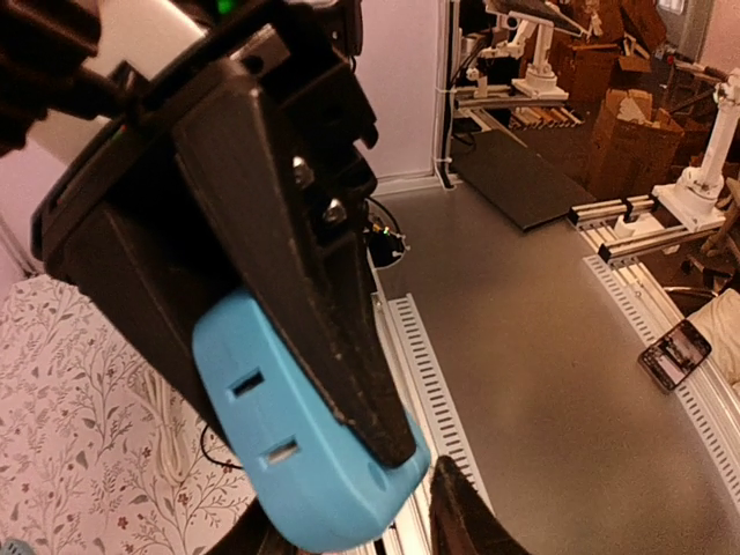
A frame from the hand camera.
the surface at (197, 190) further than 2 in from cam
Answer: yes
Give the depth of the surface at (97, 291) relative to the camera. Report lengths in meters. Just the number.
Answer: 0.071
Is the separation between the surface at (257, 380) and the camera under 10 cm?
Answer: yes
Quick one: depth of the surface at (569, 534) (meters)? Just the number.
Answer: 0.340
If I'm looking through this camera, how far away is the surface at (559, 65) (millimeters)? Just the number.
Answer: 3247
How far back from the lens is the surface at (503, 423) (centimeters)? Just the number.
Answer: 45.1
